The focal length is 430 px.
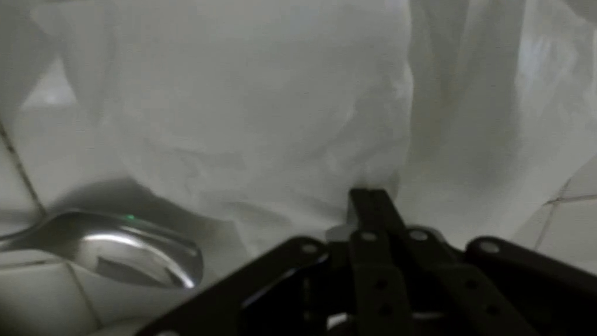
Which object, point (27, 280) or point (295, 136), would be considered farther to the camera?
point (27, 280)

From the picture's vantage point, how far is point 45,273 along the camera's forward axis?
18.7 cm

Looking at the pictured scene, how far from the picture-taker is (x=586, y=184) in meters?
0.197

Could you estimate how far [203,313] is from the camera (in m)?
0.093

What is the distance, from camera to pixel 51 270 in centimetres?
18.6

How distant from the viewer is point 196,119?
15.0 cm

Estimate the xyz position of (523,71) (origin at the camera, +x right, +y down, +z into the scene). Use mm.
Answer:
(79, -34, 153)

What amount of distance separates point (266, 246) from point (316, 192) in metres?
0.038

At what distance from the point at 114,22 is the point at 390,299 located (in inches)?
4.31

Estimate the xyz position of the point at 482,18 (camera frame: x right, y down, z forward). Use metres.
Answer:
(0.061, -0.050, 0.144)

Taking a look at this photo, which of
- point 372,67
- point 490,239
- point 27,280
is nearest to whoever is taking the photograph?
point 490,239

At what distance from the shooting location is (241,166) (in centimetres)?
16.3

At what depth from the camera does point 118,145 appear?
0.152 meters

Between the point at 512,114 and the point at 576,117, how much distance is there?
0.027 m

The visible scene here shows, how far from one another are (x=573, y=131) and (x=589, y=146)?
0.040 feet

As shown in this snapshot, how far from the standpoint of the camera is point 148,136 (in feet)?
0.496

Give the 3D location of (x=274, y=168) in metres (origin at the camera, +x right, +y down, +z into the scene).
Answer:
(-0.009, 0.000, 0.165)

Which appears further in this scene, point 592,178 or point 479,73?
point 592,178

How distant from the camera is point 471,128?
0.166m

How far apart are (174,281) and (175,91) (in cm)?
7.7

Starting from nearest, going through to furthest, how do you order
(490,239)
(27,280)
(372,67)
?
(490,239) < (372,67) < (27,280)

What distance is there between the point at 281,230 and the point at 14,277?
12.0cm

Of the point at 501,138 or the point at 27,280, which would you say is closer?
the point at 501,138
